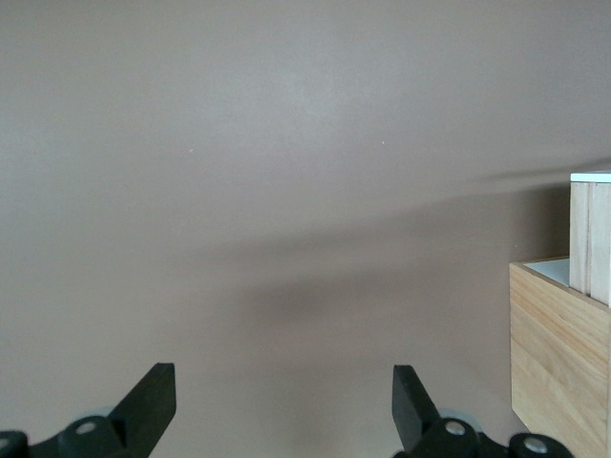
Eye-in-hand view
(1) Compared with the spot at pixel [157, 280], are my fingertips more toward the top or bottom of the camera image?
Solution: Bottom.
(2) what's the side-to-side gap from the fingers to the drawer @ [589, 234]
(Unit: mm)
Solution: 320 mm to the right.
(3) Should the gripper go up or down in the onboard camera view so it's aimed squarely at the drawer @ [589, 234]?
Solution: Up.
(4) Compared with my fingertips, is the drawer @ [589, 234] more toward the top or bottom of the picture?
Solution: Top.
